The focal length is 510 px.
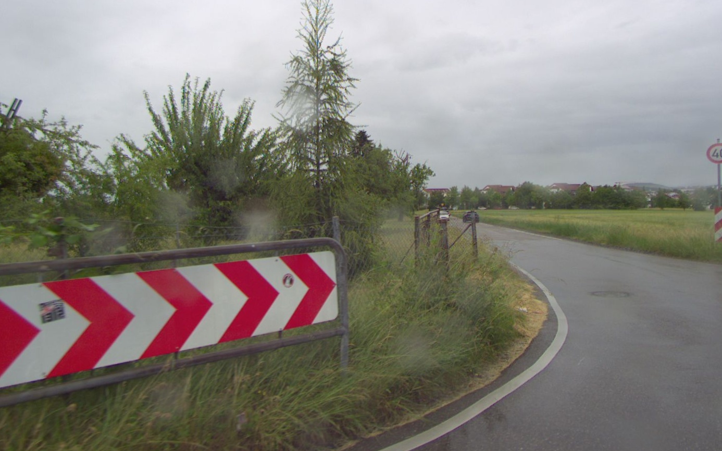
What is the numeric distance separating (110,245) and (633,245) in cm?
2004

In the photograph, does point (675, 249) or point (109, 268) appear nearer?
point (109, 268)

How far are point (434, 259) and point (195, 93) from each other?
55.6ft

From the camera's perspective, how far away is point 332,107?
11405mm

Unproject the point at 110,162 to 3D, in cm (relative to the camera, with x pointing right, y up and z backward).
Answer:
(-680, 162, -1327)

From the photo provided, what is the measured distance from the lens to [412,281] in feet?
17.5

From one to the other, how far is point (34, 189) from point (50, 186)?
87 cm

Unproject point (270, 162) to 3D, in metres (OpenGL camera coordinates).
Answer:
(-3.49, 2.33, -19.39)

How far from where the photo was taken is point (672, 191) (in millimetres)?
16685

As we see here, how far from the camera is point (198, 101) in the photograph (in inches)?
748

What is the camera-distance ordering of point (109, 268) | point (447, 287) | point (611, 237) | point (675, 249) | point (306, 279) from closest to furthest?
1. point (109, 268)
2. point (306, 279)
3. point (447, 287)
4. point (675, 249)
5. point (611, 237)

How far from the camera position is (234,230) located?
3076 centimetres

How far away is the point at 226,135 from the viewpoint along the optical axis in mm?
18742

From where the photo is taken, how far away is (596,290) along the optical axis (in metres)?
10.00

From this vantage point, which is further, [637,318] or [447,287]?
[637,318]

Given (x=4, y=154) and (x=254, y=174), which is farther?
(x=254, y=174)

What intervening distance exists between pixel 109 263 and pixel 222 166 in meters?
16.2

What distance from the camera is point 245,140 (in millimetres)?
17043

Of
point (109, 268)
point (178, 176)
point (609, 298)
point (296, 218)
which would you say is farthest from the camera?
point (178, 176)

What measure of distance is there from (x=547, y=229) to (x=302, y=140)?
2374cm

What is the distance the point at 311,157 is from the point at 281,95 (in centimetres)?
151

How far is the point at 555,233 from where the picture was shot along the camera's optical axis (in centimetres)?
2826

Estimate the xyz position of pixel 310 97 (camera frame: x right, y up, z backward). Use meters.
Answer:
(-1.09, 2.63, -10.83)
